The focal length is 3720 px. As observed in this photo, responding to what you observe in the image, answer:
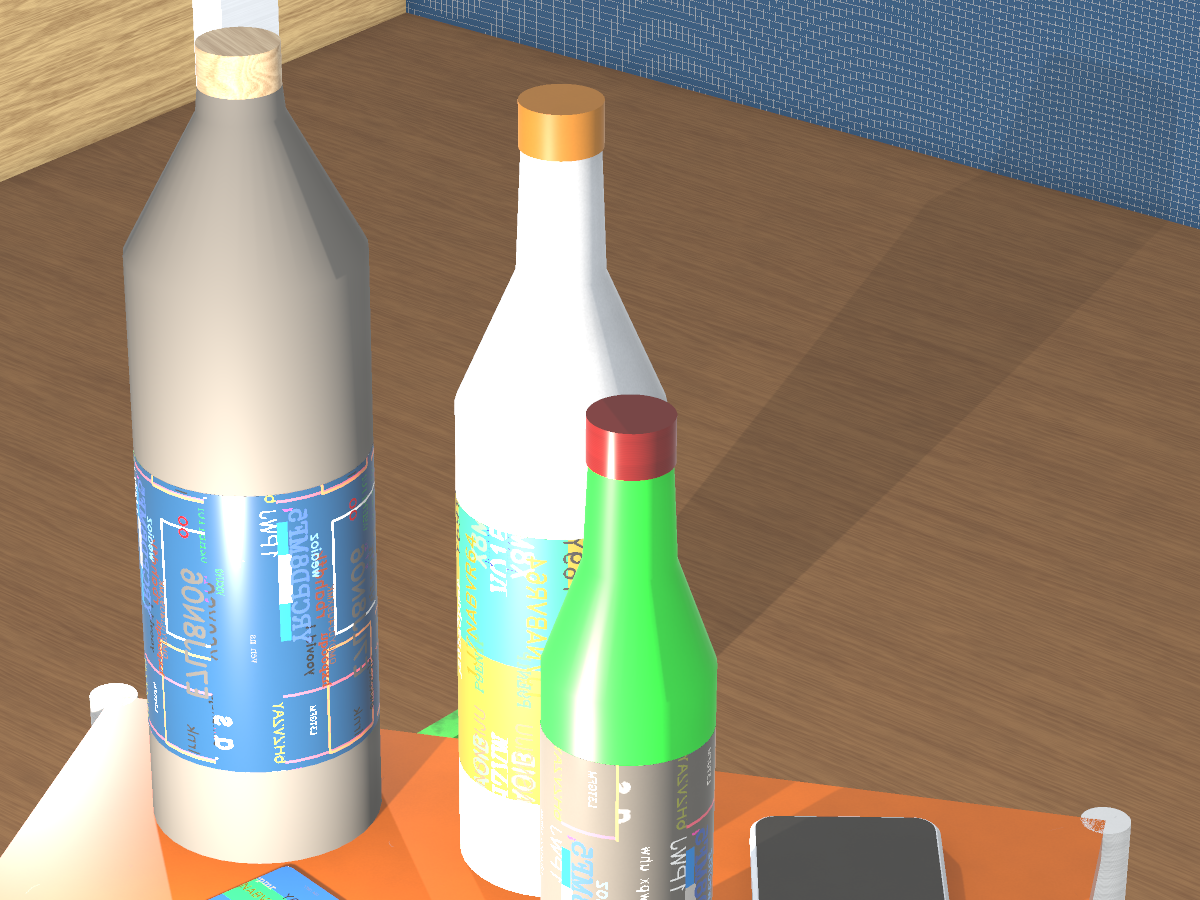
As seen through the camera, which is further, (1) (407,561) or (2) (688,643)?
(1) (407,561)

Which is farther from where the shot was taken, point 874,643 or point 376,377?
point 376,377

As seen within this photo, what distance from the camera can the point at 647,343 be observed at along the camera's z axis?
4694 millimetres

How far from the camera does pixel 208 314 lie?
1.299 meters

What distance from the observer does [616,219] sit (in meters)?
5.052

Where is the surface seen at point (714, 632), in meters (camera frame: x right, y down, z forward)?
(0.124, 0.197, 4.028)

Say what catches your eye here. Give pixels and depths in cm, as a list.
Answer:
- bottle (628, 684): 123.2 cm

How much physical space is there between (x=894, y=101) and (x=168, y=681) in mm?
3975

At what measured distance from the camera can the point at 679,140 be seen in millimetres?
5312

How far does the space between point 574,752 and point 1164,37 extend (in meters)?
3.844

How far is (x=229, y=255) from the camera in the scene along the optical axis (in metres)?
1.296

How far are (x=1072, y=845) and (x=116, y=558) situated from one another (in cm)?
285.0

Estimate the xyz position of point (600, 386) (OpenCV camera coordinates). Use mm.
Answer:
(0, -22, 1299)

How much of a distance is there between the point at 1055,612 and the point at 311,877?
2.749 m

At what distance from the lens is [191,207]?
4.266ft

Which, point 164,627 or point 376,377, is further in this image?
point 376,377

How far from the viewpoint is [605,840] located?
125.7cm

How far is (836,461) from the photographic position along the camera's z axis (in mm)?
4400
